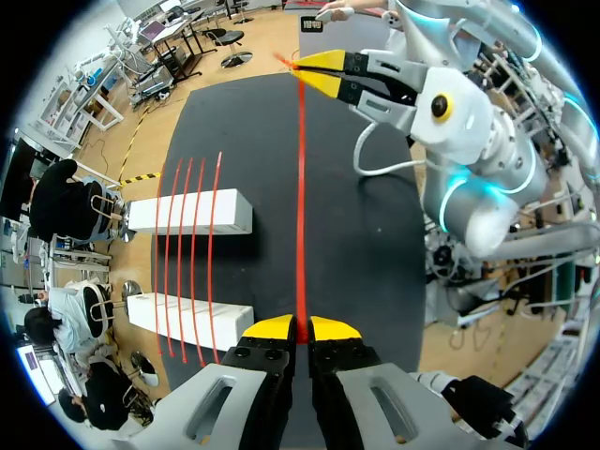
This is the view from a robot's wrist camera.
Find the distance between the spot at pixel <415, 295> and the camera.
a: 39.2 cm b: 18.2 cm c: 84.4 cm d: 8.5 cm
a
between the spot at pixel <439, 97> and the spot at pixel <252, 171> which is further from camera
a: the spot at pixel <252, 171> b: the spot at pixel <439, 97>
a
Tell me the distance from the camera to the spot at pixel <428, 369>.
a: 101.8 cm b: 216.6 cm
a
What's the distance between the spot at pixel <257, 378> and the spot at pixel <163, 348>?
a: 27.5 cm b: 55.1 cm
b
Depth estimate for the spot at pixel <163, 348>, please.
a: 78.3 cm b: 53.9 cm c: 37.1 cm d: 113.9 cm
c
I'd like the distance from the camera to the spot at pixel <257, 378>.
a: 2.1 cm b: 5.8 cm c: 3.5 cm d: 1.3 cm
b
